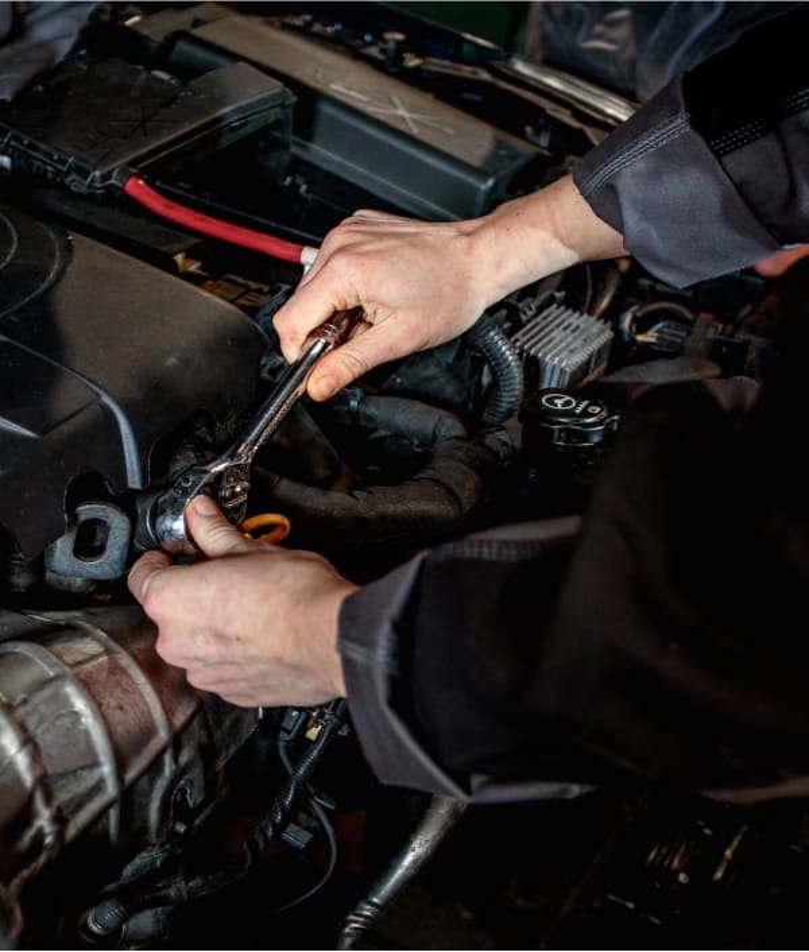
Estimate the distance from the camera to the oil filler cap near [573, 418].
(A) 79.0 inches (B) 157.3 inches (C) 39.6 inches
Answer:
(C) 39.6 inches
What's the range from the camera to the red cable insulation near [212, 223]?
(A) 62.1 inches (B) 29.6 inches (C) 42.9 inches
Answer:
(C) 42.9 inches
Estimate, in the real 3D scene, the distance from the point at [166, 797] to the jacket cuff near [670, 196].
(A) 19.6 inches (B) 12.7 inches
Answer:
(A) 19.6 inches
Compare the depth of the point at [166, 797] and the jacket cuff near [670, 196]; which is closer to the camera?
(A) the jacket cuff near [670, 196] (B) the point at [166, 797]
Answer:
(B) the point at [166, 797]
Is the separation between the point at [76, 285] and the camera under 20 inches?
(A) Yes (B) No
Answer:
(B) No
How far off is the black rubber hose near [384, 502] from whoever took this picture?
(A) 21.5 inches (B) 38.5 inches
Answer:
(B) 38.5 inches
